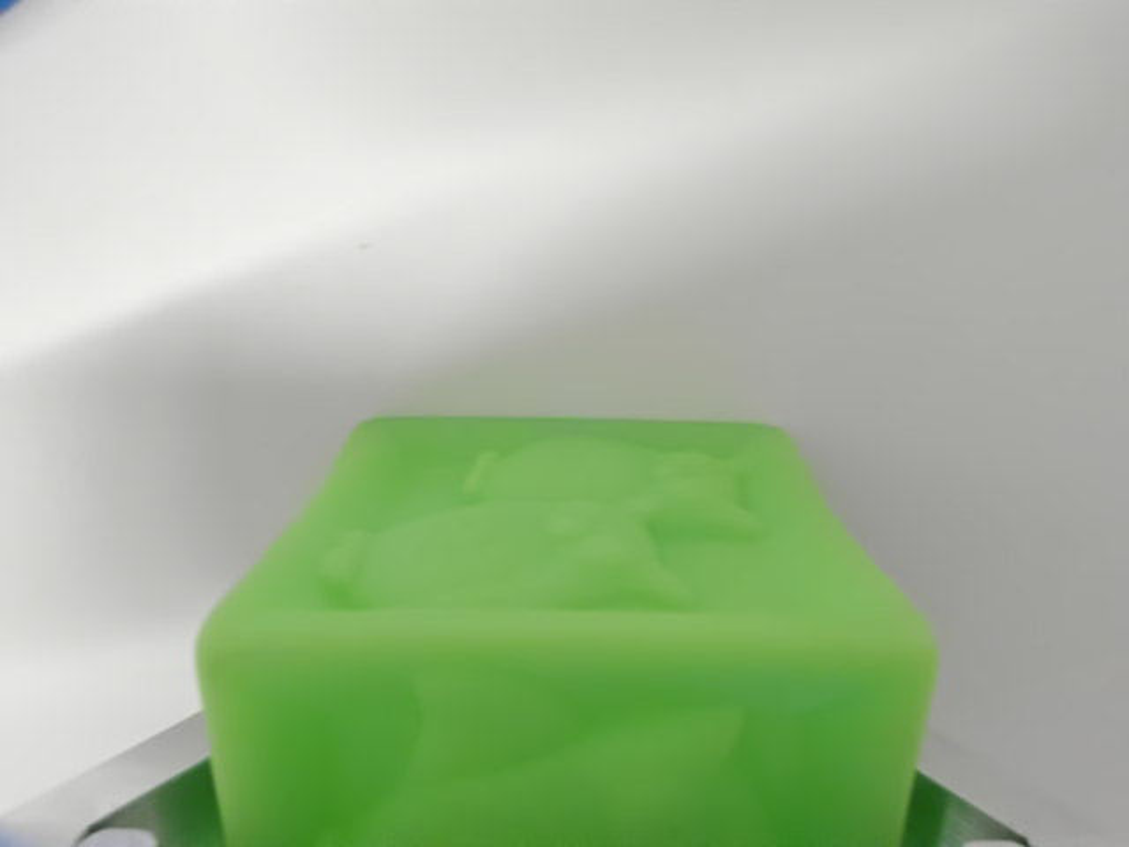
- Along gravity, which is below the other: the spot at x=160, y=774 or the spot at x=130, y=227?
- the spot at x=130, y=227
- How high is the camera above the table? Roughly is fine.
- 11 cm
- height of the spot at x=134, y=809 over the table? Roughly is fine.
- 4 cm
